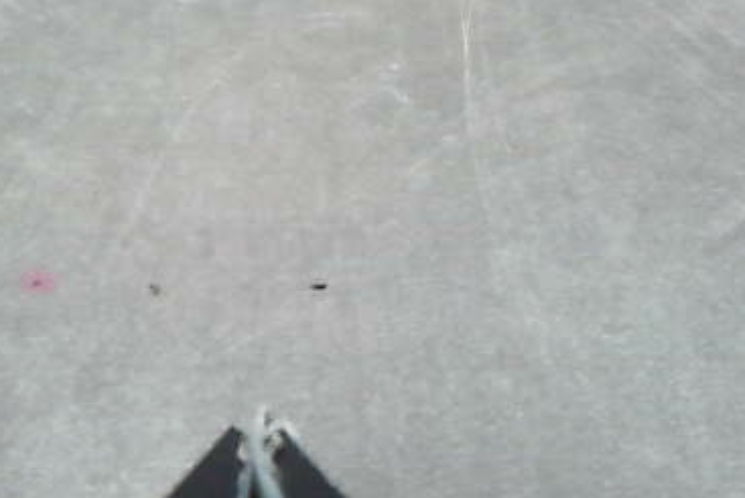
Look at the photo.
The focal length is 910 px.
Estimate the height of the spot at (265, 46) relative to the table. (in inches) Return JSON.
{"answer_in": 0.0}

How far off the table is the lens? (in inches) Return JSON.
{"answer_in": 7.9}

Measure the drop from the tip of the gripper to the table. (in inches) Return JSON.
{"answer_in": 3.6}

